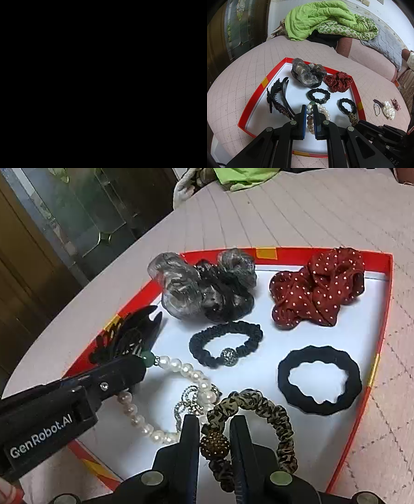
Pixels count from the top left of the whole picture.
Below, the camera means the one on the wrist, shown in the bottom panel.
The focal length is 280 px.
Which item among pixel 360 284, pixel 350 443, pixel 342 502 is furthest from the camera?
pixel 360 284

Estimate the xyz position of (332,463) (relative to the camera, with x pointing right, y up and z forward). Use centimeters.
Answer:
(7.1, -7.2, 13.8)

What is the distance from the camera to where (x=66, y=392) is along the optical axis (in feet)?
0.374

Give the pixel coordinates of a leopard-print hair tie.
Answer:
(262, 414)

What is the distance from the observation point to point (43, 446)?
0.299 ft

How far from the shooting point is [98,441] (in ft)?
0.729

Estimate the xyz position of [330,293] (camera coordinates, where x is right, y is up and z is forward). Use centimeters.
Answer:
(8.9, 3.2, 19.2)

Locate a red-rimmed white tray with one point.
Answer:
(384, 290)

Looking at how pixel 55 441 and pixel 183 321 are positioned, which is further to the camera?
pixel 183 321

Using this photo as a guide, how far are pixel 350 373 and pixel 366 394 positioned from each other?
38 millimetres

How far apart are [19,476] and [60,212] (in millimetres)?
953

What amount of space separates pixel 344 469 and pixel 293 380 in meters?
0.072

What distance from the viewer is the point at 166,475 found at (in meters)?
0.077

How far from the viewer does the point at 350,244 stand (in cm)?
29.5

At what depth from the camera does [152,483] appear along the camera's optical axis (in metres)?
0.074

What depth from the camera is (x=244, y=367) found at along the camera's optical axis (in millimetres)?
216

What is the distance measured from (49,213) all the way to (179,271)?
0.791 m

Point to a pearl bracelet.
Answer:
(165, 400)

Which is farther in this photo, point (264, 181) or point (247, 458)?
point (264, 181)

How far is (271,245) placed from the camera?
0.358m
